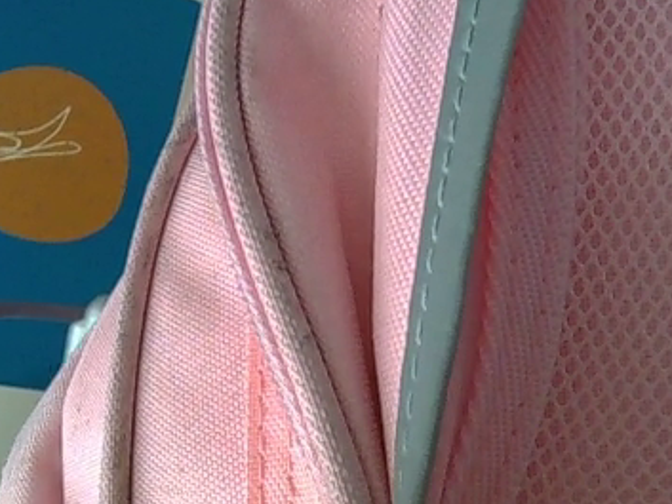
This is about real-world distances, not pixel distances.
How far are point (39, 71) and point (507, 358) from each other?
71.5 centimetres

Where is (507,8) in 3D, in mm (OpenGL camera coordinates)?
(19, 27, -85)

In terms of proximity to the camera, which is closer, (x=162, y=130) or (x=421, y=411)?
(x=421, y=411)

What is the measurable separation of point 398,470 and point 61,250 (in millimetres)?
719

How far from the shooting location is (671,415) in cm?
9.6

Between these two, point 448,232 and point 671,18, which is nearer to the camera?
point 448,232

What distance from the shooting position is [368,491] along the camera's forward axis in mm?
79

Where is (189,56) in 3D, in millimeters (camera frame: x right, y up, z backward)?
(-145, 193, -779)

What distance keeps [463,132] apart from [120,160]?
0.716m

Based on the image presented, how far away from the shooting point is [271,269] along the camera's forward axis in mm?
89

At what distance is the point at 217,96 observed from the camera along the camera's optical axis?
98mm

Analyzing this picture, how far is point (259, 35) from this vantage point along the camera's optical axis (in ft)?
0.341

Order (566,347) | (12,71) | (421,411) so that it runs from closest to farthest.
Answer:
1. (421,411)
2. (566,347)
3. (12,71)

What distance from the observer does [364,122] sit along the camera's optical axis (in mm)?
108

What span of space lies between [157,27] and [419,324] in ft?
2.423

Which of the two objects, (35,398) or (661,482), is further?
(35,398)

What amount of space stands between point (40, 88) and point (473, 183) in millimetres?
715

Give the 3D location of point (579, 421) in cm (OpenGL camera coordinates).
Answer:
(3.3, -2.3, -9.7)

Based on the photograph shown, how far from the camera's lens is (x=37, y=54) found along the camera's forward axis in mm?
718

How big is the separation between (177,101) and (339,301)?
721mm

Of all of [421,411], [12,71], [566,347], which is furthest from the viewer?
[12,71]

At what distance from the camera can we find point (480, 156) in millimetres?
82

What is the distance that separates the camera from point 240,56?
0.332 feet
